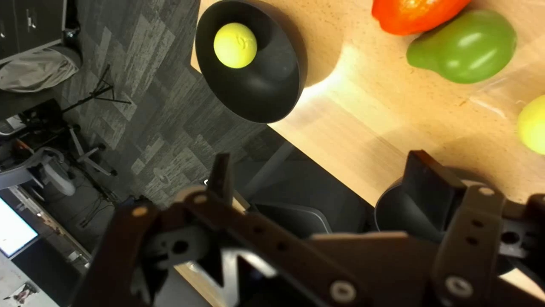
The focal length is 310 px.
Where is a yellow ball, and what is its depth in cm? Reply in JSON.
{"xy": [235, 43], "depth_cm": 41.7}
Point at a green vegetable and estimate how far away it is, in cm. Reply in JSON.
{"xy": [464, 50], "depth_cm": 27.2}
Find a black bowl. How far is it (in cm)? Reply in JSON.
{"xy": [258, 88], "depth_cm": 49.9}
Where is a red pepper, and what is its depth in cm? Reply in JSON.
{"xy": [407, 17], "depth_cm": 28.4}
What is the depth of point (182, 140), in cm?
228.9
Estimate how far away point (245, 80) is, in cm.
49.5
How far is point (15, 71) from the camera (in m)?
2.04
